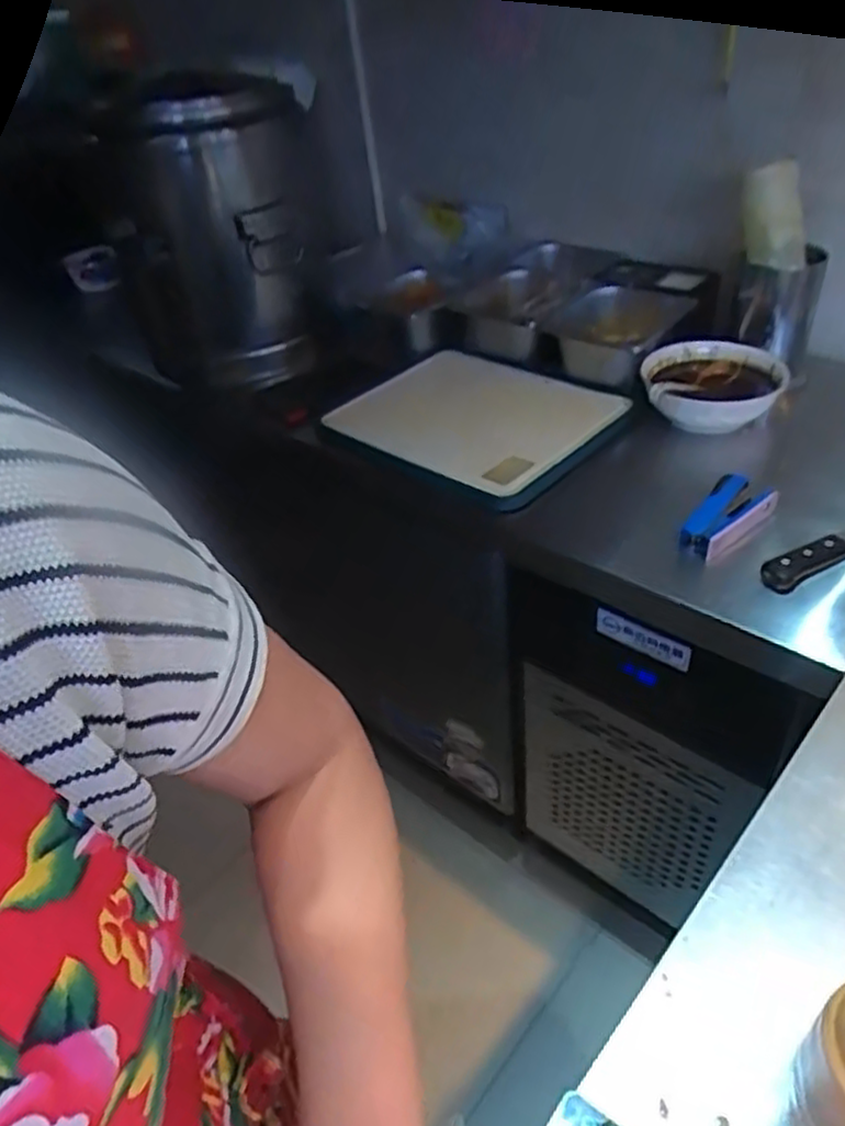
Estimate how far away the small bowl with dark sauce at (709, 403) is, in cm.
99.4
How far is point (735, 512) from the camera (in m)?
0.781
